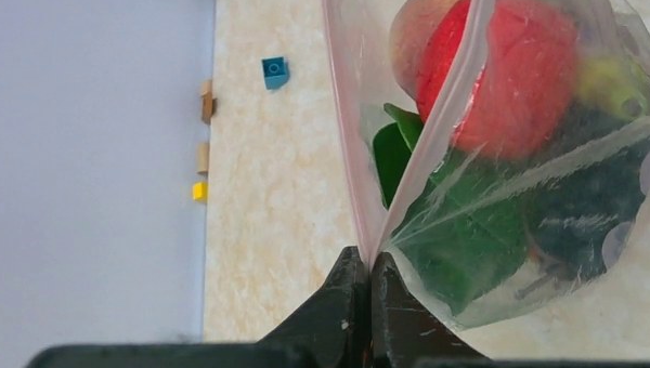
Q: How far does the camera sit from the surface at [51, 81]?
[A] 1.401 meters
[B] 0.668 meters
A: [B] 0.668 meters
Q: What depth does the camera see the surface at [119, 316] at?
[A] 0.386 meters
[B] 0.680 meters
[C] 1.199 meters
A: [B] 0.680 meters
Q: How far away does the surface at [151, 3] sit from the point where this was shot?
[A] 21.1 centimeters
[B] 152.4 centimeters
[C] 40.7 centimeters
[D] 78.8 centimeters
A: [D] 78.8 centimeters
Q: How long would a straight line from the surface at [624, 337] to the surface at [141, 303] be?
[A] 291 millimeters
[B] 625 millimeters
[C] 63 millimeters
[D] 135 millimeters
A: [B] 625 millimeters
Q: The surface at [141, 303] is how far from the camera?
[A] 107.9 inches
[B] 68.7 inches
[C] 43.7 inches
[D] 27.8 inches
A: [D] 27.8 inches
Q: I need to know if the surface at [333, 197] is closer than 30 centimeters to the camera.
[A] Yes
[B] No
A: [B] No
